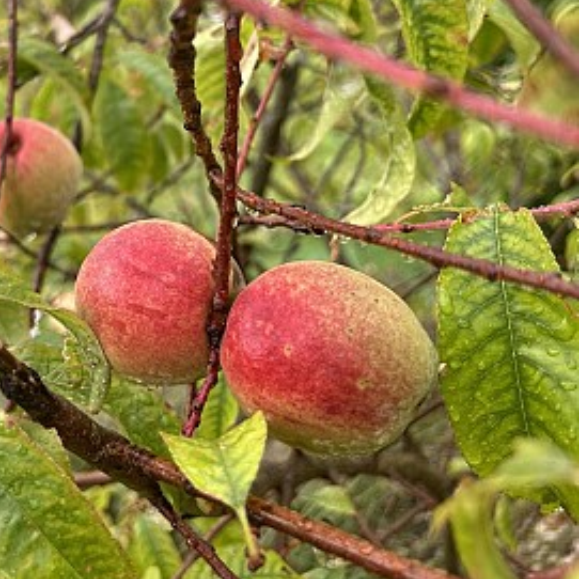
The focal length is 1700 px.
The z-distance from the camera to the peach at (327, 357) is 51 centimeters.
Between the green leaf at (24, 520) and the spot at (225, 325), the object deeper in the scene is the spot at (225, 325).
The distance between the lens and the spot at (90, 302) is 57 centimeters.
